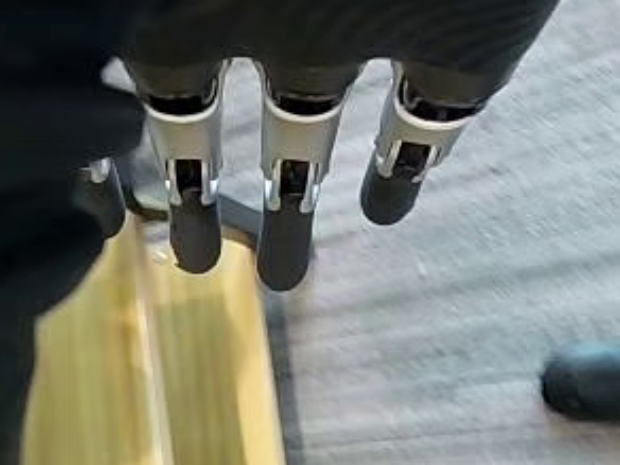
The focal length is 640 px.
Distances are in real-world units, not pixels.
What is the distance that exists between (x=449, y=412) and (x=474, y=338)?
0.070 meters

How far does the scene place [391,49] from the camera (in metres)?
0.081

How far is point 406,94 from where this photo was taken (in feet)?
0.364

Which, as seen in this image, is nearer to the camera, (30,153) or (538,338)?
(30,153)

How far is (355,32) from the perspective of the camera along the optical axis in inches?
2.98

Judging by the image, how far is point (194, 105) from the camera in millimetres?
119

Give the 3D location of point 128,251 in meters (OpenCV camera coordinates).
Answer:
(-0.109, 0.012, 0.375)

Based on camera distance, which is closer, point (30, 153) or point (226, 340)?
point (30, 153)

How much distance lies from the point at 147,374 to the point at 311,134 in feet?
0.901

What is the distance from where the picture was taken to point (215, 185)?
0.497ft

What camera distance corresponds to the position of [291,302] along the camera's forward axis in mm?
638

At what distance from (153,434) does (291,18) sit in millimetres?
337

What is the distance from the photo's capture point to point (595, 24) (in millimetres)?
578

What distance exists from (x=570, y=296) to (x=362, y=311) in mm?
175

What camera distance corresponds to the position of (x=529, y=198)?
1.893ft

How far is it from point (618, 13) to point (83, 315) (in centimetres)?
48.7

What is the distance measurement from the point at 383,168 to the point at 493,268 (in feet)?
1.493

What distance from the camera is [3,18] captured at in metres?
0.044

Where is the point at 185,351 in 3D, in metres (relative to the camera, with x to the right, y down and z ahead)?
(-0.107, 0.103, 0.538)

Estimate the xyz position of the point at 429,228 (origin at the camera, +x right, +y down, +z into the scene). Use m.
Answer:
(0.107, -0.002, 0.602)
